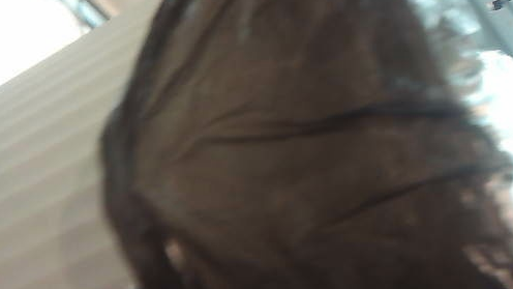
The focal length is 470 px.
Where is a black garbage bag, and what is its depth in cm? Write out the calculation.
Location: (304, 180)
Opposite edges: (122, 245), (454, 98)
Size in the image = sqrt((454 - 122)^2 + (245 - 98)^2) = 363 px
True size ≈ 7.9 cm
Depth = focal length * true size / size in the image = 470 * 7.9 / 363 = 10.2 cm
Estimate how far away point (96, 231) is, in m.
0.136
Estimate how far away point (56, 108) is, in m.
0.161
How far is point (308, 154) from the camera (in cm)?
10.5
